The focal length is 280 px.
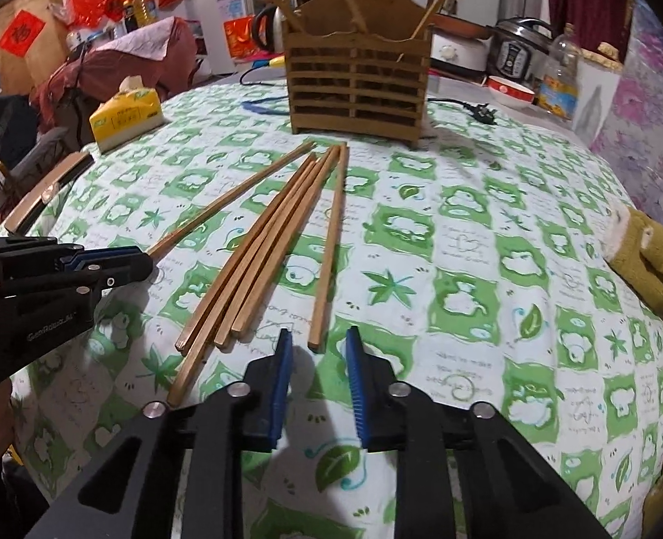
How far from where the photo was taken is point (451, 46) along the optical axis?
540mm

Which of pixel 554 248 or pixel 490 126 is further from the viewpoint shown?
pixel 490 126

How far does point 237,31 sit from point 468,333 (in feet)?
7.23

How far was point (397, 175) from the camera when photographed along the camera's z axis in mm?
225

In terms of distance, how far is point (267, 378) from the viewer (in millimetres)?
87

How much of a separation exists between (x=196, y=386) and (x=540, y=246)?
0.24m

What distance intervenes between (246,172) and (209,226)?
0.236ft

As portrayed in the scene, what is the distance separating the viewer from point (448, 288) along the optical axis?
15.0 cm

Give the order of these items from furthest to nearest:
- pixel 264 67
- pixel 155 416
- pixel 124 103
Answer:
pixel 264 67 → pixel 124 103 → pixel 155 416

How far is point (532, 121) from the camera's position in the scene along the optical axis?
0.39 metres

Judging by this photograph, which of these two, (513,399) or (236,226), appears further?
(236,226)

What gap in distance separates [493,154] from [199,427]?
34.9cm

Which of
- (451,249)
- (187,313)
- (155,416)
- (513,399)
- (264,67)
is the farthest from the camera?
(264,67)

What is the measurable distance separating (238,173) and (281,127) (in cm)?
10.7

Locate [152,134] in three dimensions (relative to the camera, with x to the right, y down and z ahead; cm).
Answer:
(-26.4, -20.1, 31.8)

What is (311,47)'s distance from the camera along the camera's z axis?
0.682 ft

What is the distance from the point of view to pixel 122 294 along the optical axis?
0.14 metres

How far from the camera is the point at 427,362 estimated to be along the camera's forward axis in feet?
0.40

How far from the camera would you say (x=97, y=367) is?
0.11m

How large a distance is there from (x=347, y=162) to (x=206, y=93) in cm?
43.9

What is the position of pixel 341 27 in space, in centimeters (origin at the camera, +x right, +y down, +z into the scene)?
(1.3, -25.5, 21.4)

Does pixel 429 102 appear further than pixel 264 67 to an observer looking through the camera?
No

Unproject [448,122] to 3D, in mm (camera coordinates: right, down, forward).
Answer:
(164, -203, 326)
